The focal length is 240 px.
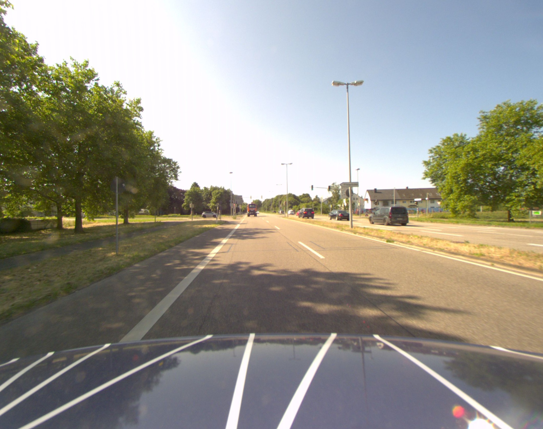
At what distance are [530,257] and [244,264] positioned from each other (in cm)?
875

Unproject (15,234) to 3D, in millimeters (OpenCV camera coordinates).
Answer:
(-25866, 2011, 22101)

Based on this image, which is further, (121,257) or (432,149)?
(432,149)

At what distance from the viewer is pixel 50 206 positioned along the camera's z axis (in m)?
26.0

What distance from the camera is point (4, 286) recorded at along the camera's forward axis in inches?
213

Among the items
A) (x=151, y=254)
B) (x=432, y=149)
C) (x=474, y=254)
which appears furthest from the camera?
(x=432, y=149)

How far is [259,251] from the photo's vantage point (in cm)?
987

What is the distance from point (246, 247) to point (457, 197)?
37.9 m

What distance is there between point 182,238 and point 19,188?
1209 centimetres

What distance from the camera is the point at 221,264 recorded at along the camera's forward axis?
7.52m

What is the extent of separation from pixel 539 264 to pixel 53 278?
12444 millimetres

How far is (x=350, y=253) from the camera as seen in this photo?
9095 millimetres

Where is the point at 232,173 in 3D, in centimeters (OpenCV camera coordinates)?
(-1130, -1121, 6489)

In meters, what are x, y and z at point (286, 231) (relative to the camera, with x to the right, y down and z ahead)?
(0.94, 1.27, 18.45)

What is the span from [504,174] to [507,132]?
607cm

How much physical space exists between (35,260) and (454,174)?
147ft

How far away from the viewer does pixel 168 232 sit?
1867 cm

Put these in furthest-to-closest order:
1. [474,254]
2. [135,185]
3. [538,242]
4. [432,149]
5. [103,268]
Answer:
[432,149], [135,185], [538,242], [474,254], [103,268]

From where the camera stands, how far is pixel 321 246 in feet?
35.2

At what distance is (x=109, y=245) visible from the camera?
42.4 feet

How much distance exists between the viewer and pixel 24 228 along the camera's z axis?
77.2ft

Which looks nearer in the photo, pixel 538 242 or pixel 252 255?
pixel 252 255

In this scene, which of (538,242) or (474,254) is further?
(538,242)
